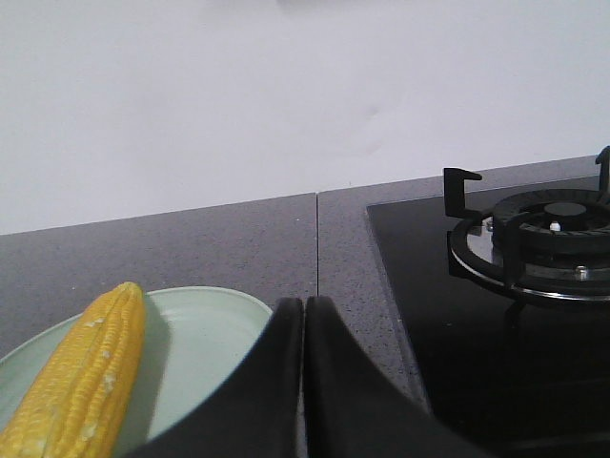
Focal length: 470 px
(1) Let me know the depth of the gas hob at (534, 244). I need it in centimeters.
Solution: 35.5 cm.
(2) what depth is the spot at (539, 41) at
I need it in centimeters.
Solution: 59.5 cm.
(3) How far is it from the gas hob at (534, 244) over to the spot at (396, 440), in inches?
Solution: 13.1 in.
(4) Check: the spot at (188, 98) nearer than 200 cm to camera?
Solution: Yes.
